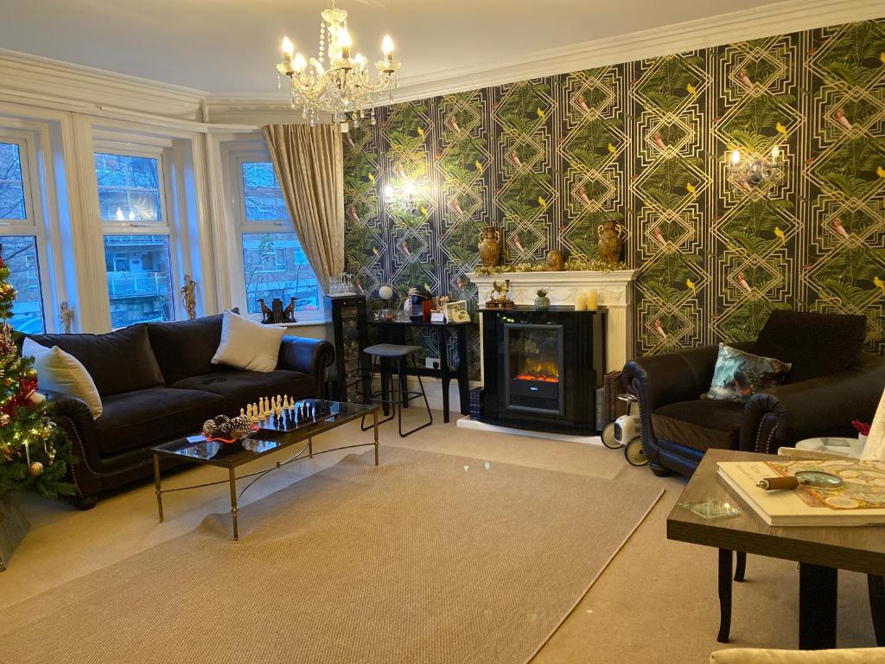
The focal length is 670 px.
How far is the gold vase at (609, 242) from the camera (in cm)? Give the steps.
Edge pixels: (610, 219), (610, 264)
Physical span ~ 31.1 cm
Apparent span = 264 - 219 = 45 px
Distance = focal length * physical span / apparent span = 670 * 31.1 / 45 = 463.0 cm
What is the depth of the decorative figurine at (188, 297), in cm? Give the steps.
Edge pixels: (188, 275), (188, 319)
Physical span ~ 36.5 cm
Apparent span = 319 - 275 = 44 px
Distance = focal length * physical span / apparent span = 670 * 36.5 / 44 = 555.8 cm
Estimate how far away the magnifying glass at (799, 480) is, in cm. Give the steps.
Edge pixels: (757, 483), (841, 478)
Physical span ~ 20.2 cm
Apparent span = sqrt((841 - 757)**2 + (483 - 478)**2) = 84 px
Distance = focal length * physical span / apparent span = 670 * 20.2 / 84 = 161.1 cm
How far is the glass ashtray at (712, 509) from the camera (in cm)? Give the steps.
Edge pixels: (684, 507), (738, 507)
Physical span ~ 12.6 cm
Apparent span = 738 - 684 = 54 px
Distance = focal length * physical span / apparent span = 670 * 12.6 / 54 = 156.3 cm
